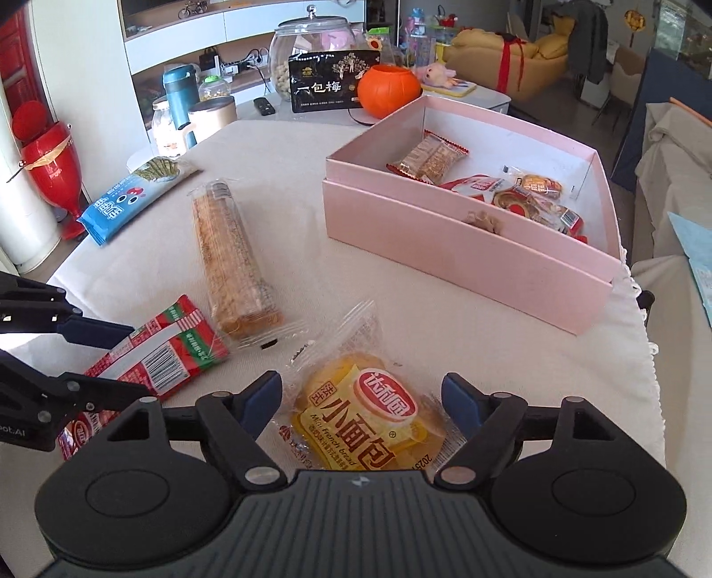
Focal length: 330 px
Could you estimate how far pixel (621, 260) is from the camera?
14.5 centimetres
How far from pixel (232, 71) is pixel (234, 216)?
217.8 centimetres
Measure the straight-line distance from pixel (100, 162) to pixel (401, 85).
154.0 centimetres
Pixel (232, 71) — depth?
167.7 centimetres
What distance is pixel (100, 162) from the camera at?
119.0 centimetres
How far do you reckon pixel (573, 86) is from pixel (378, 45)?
397.5 centimetres
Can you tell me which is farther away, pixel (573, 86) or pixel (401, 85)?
pixel (573, 86)
